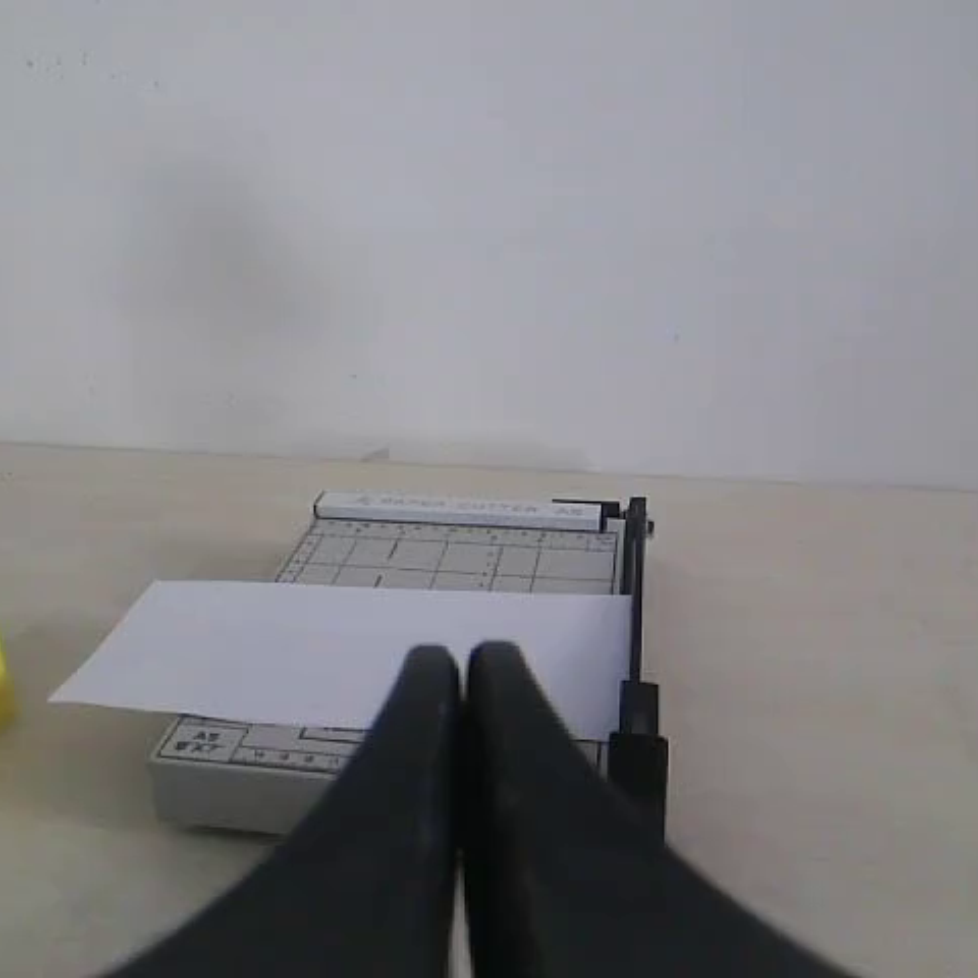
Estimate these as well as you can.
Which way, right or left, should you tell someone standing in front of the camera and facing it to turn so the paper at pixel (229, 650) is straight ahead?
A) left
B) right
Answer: B
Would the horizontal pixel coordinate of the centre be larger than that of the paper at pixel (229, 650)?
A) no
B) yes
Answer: B
